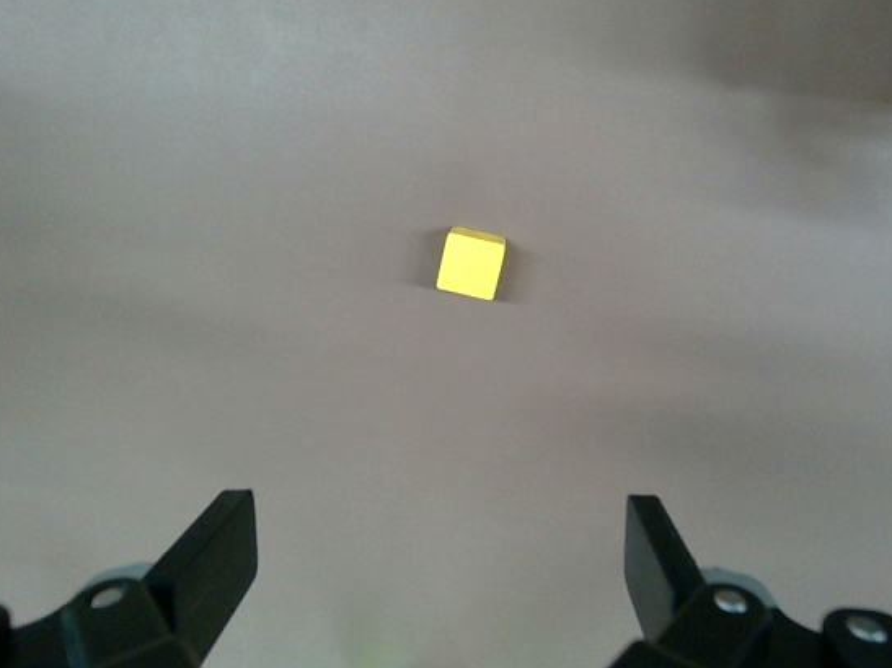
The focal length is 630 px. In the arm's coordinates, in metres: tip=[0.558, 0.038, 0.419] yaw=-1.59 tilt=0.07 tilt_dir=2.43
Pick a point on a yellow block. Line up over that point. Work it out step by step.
Yellow block: at (472, 261)
Where the gripper would land: (491, 277)
Gap right in the picture ≈ -0.015 m
Gap up in the picture ≈ 0.014 m
Picture right, in the arm's axes = (cos(yaw), sin(yaw)) = (cos(-1.59), sin(-1.59)) = (-0.019, -1.000)
Picture up, in the arm's axes = (-sin(yaw), cos(yaw)) = (1.000, -0.019)
Move = gap right × picture right + gap up × picture up = -0.015 × (-0.019, -1.000) + 0.014 × (1.000, -0.019) = (0.014, 0.015) m
Target = tip + move = (0.558, 0.038) + (0.014, 0.015) = (0.572, 0.053) m
Length of the move = √(0.014² + 0.015²) = 0.021 m
Lined up before moving (within 0.02 m)? 0.021 ≥ 0.02, so no
